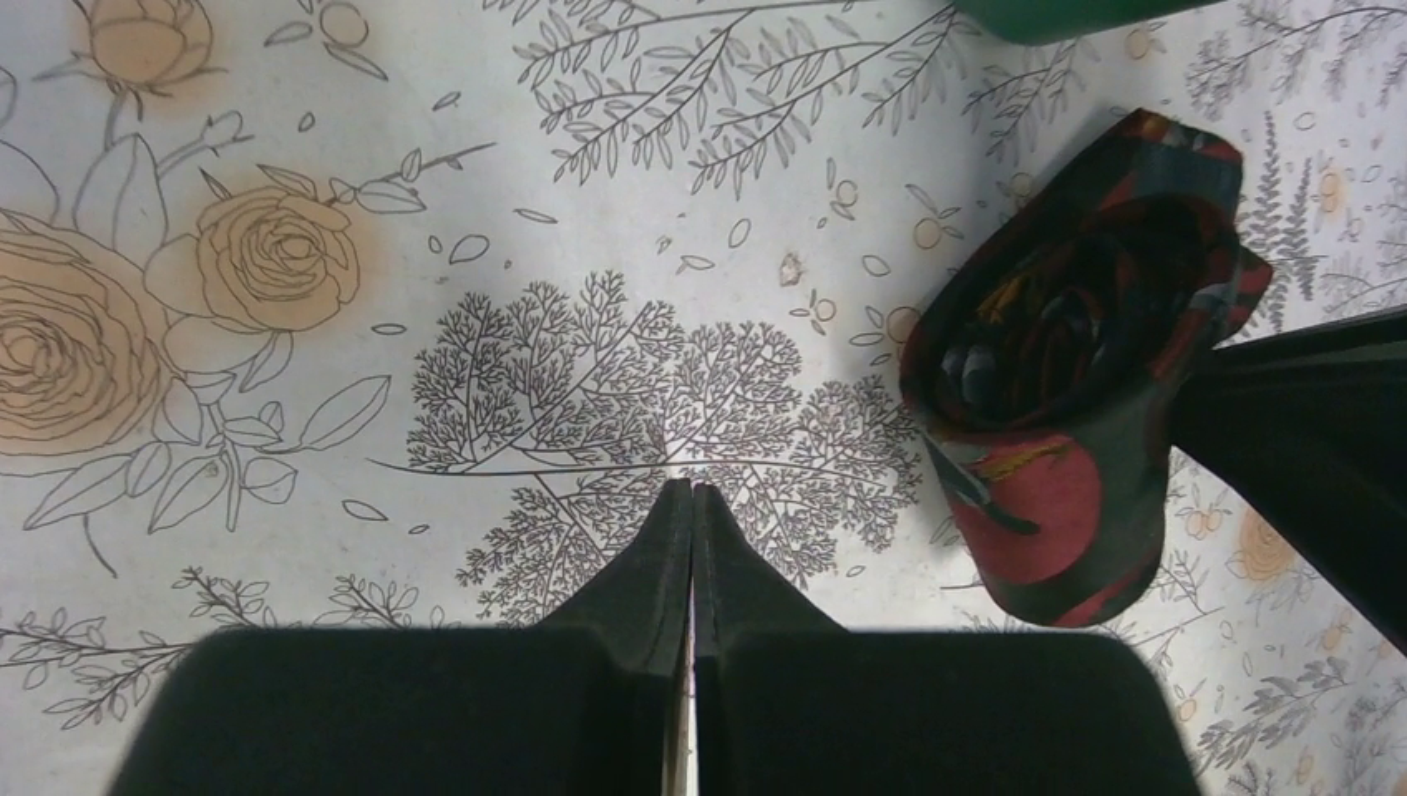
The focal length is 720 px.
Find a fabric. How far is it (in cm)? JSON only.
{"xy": [1115, 281], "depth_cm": 16.9}
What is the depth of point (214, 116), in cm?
12.2
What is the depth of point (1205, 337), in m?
0.150
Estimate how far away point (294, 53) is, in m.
0.125
